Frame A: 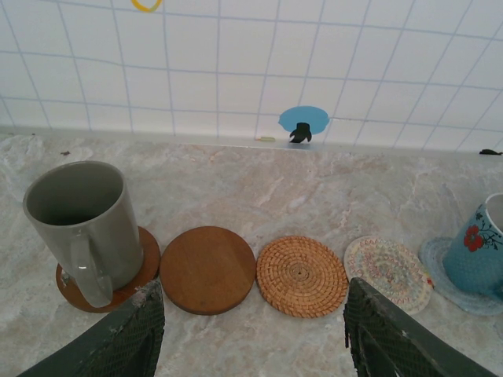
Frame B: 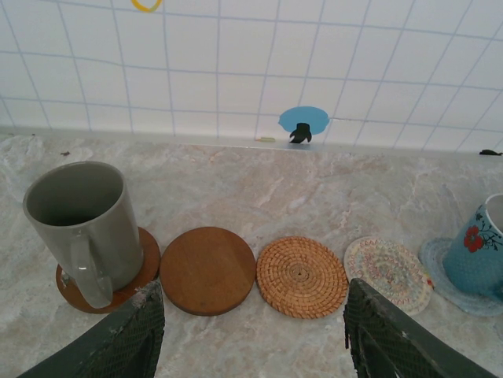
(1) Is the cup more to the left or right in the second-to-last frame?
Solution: right
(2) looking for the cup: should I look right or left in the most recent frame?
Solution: right
